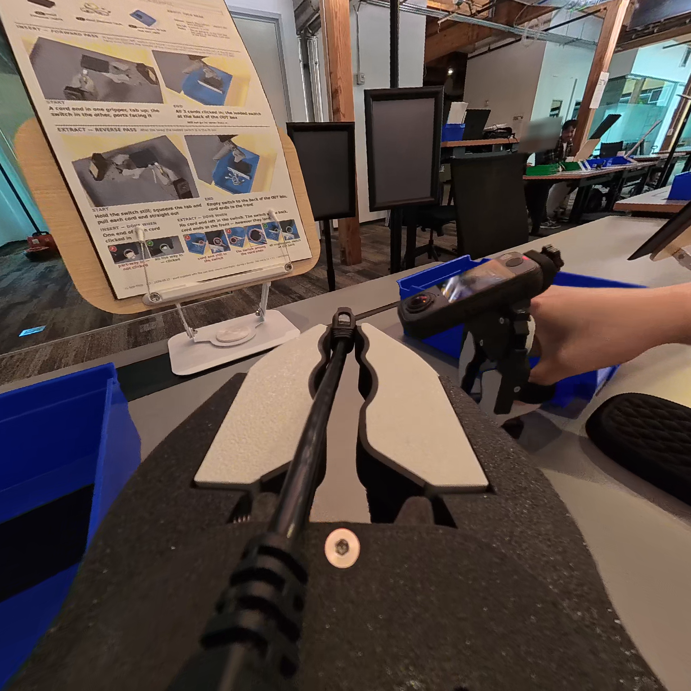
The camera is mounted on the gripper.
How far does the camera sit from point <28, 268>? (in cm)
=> 446.2 cm.
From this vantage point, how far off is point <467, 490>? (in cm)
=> 6.3 cm.
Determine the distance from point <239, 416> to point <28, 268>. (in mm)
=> 6643 mm.
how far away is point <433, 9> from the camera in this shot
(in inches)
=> 171.0 in.
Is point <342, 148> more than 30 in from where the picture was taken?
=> Yes.
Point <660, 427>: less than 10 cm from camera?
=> No.
